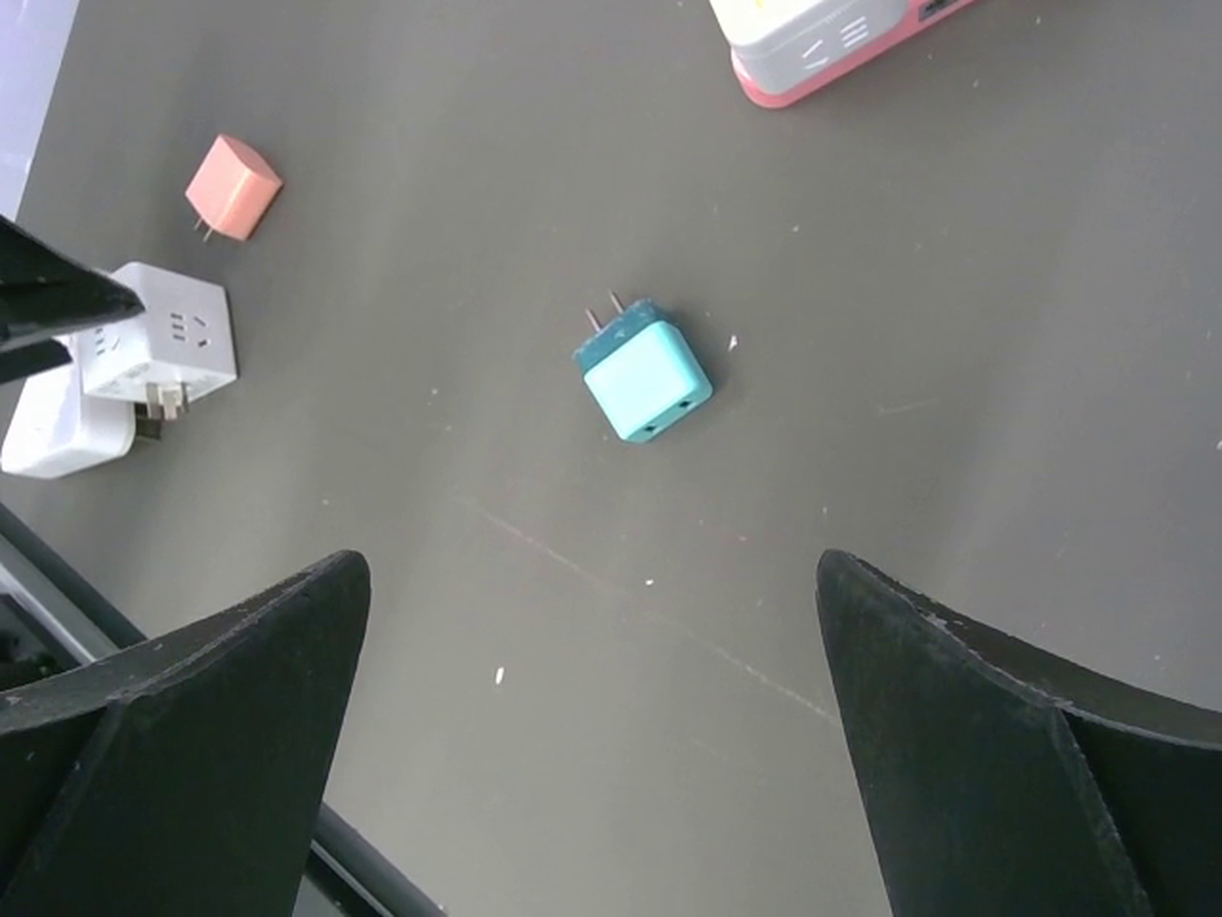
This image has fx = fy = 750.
Prompt: For a two-finger grasp, how wide is the teal plug at pixel (646,381)?
Response: About 0.043 m

Prompt: the white cube at pixel (176,344) vs the teal plug at pixel (646,381), which is further away
Response: The white cube

